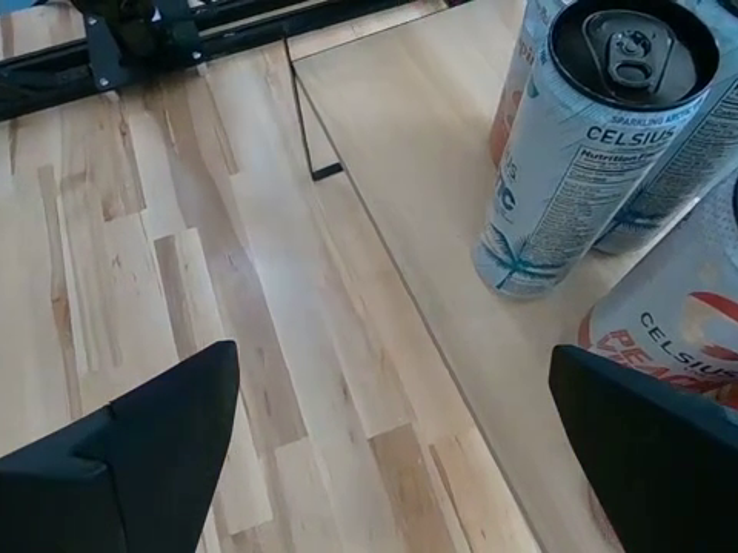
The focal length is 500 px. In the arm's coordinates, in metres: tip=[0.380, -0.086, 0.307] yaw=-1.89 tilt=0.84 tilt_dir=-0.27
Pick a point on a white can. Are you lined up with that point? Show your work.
White can: at (721, 309)
Spot straight below the gripper: (397, 486)
Error right in the picture ≈ 0.097 m
Error up in the picture ≈ 0.026 m
Picture right, in the arm's axes = (cos(yaw), sin(yaw)) = (cos(-1.89), sin(-1.89)) = (-0.314, -0.949)
Picture up, in the arm's axes = (-sin(yaw), cos(yaw)) = (0.949, -0.314)
Move = error right · picture right + error up · picture up = 0.097 · (-0.314, -0.949) + 0.026 · (0.949, -0.314) = (-0.006, -0.100) m
Goal = tip + move = (0.380, -0.086) + (-0.006, -0.100) = (0.374, -0.186) m
Length of the move = √((-0.006)² + (-0.100)²) = 0.100 m
Lined up (within 0.02 m)? 0.100 ≥ 0.02, so no
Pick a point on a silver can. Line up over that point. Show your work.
Silver can: at (629, 60)
Spot straight below the gripper: (397, 486)
Error right in the picture ≈ 0.077 m
Error up in the picture ≈ 0.104 m
Picture right, in the arm's axes = (cos(yaw), sin(yaw)) = (cos(-1.89), sin(-1.89)) = (-0.314, -0.949)
Picture up, in the arm's axes = (-sin(yaw), cos(yaw)) = (0.949, -0.314)
Move = error right · picture right + error up · picture up = 0.077 · (-0.314, -0.949) + 0.104 · (0.949, -0.314) = (0.075, -0.106) m
Goal = tip + move = (0.380, -0.086) + (0.075, -0.106) = (0.455, -0.192) m
Length of the move = √(0.075² + (-0.106)²) = 0.130 m
Lined up already (within 0.02 m)? 0.130 ≥ 0.02, so no
